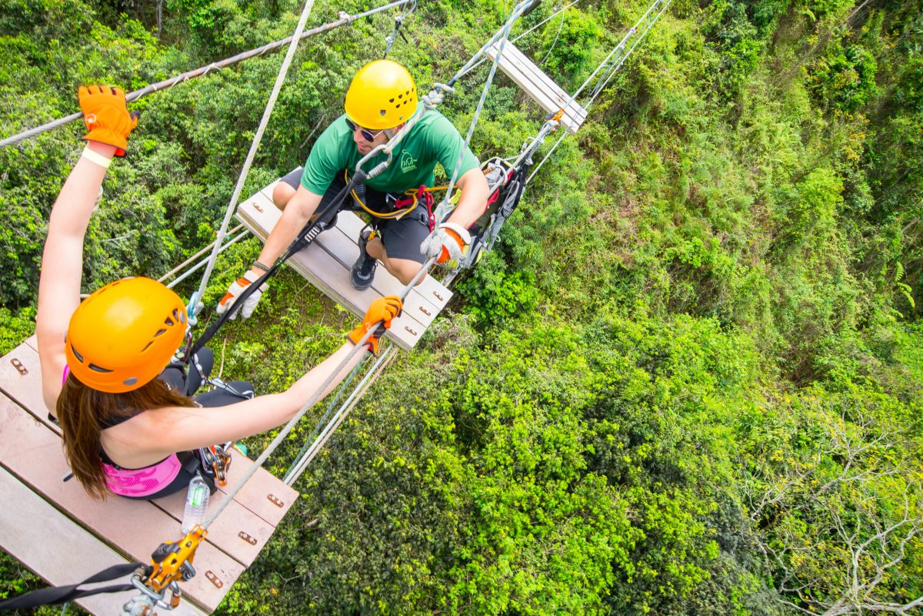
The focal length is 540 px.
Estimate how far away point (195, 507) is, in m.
2.17
